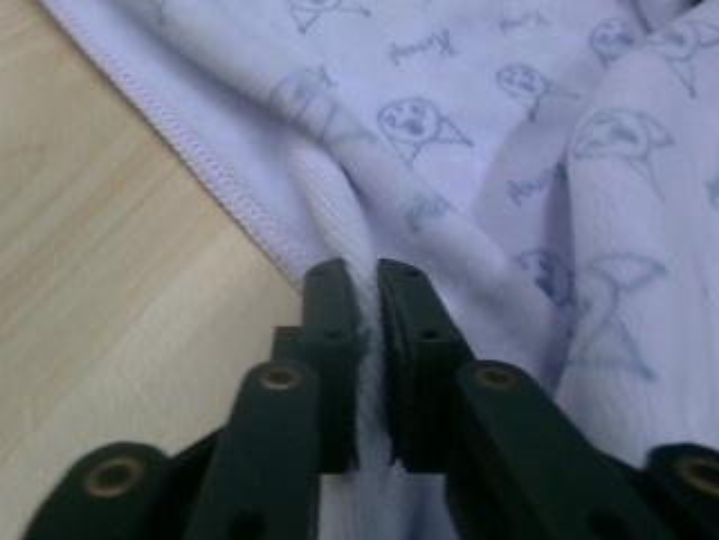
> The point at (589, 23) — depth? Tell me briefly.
The depth is 20.5 cm.
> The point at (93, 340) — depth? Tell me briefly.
The depth is 10.3 cm.
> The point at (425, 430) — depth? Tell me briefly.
The depth is 7.7 cm.
